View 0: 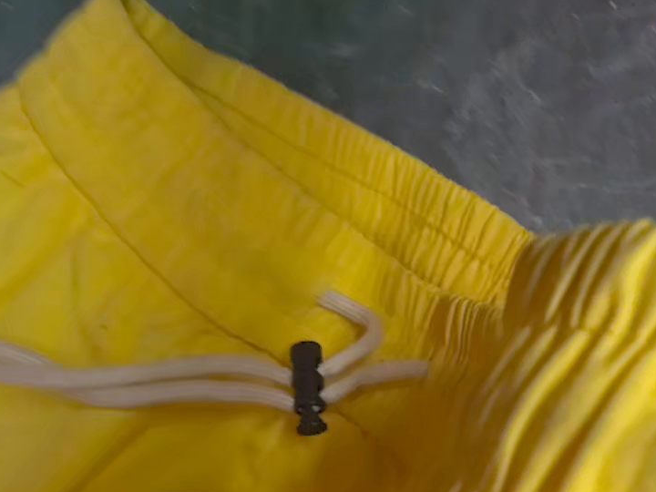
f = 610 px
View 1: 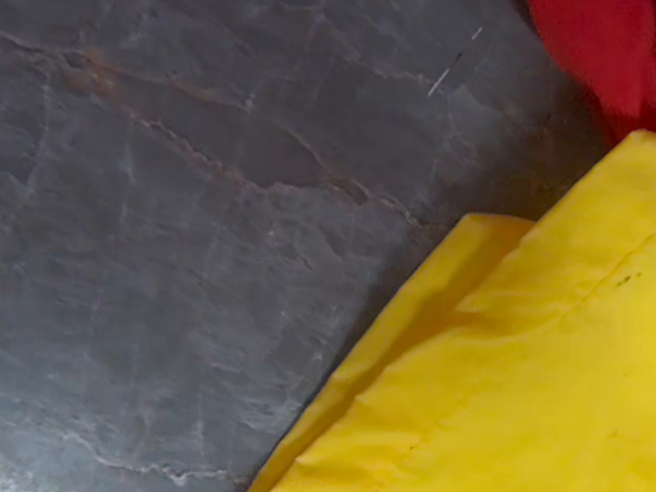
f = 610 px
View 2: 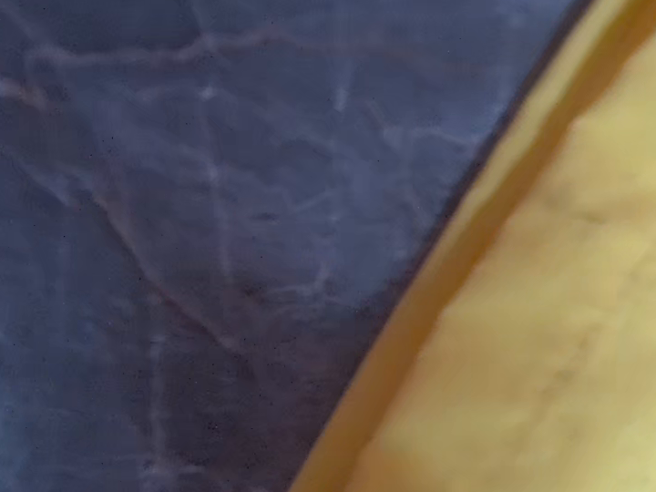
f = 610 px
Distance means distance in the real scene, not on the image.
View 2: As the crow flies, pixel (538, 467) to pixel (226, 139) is 0.06 m.
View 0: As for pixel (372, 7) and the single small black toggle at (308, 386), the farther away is pixel (372, 7).
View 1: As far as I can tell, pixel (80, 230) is 0.17 m from the camera.
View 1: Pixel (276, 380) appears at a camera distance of 0.18 m.
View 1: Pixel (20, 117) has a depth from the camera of 0.17 m.
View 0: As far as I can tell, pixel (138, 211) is 0.22 m from the camera.
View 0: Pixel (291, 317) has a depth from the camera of 0.19 m.
